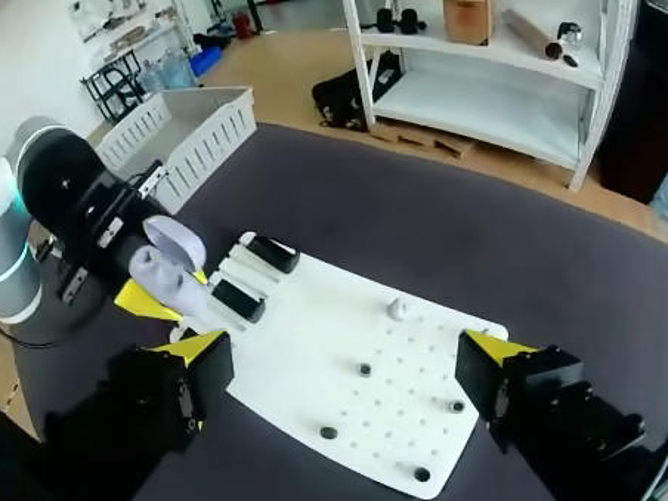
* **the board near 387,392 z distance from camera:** 231 mm
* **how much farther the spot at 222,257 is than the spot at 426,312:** 94 mm
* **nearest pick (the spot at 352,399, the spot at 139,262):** the spot at 139,262
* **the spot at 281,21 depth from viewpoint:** 3326 mm
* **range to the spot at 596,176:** 1136 mm
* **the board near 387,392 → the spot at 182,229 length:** 191 mm
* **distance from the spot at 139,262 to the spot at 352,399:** 186 mm
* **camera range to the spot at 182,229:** 152 mm
